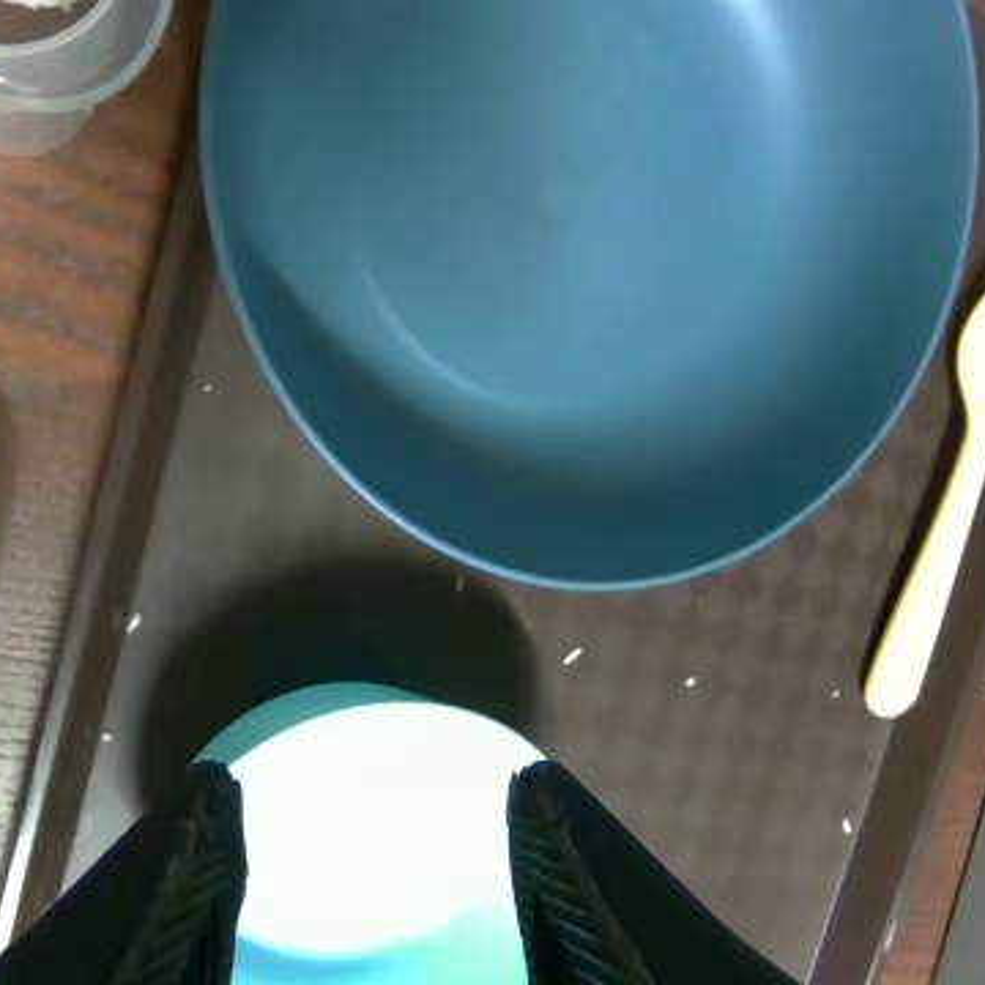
The gripper must shift which way to line up with the black tray at pixel (x=704, y=720), left or right? Answer in JSON.
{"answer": "right"}
If the end effector travels 10 cm straight along where it's pointed, does it stop short of the black tray at pixel (x=704, y=720)? Answer in JSON.
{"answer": true}
